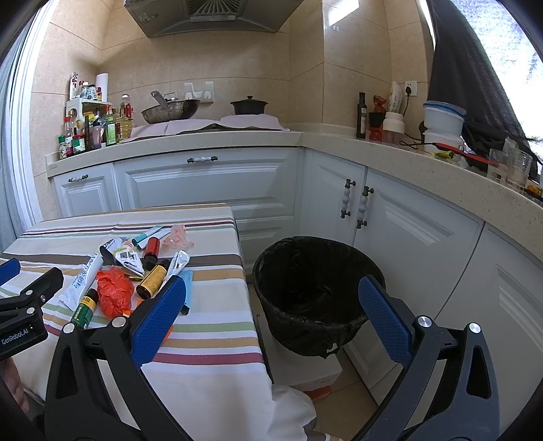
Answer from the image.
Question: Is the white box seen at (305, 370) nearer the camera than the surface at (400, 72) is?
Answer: Yes

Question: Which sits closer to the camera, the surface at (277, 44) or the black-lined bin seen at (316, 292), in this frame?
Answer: black-lined bin seen at (316, 292)

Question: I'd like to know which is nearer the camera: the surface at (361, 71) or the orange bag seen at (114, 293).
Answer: orange bag seen at (114, 293)

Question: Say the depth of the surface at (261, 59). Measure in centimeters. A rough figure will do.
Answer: 107

